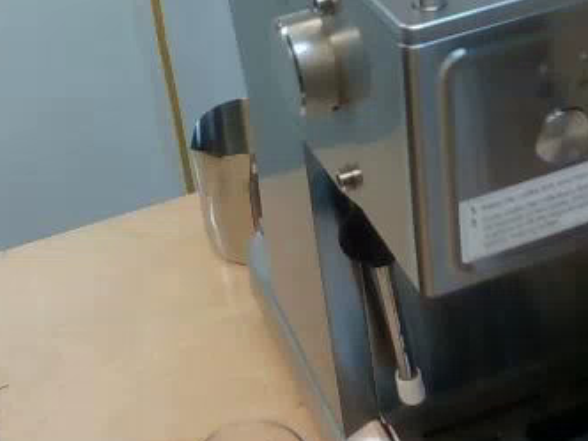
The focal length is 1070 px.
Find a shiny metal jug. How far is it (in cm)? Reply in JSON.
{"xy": [224, 181], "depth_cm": 71.4}
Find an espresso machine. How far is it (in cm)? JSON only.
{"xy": [546, 55], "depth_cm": 31.2}
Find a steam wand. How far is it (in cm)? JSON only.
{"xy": [388, 307], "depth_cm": 48.3}
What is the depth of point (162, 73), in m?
1.18
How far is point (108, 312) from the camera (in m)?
0.72
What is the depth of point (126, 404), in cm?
64.5
